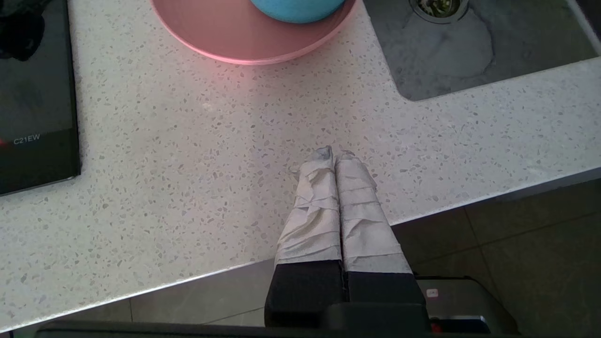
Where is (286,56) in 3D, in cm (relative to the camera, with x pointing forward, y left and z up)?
(25.5, 1.6, 9.9)

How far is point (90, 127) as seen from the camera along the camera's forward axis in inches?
10.81

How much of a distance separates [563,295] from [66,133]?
148.4 cm

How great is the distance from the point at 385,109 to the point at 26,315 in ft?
1.121

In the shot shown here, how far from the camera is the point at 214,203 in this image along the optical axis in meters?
0.256

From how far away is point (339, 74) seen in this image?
11.25 inches

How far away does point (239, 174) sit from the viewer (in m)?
0.262

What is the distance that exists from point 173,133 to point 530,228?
53.13 inches

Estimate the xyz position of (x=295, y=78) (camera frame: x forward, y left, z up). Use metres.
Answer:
(0.286, 0.009, 0.090)

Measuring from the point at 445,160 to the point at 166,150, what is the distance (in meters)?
0.245

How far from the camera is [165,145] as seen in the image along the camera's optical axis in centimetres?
26.9

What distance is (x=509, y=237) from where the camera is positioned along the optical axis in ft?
3.782

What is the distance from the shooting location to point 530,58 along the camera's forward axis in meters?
0.285

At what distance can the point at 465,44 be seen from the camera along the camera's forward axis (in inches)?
11.44

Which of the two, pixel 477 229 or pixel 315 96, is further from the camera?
pixel 477 229

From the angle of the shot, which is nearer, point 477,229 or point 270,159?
point 270,159

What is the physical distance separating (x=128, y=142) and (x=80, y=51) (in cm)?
11.8

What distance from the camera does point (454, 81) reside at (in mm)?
280

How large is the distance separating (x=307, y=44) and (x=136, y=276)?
24.7cm

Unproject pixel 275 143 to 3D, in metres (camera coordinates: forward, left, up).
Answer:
(0.268, 0.026, 0.026)
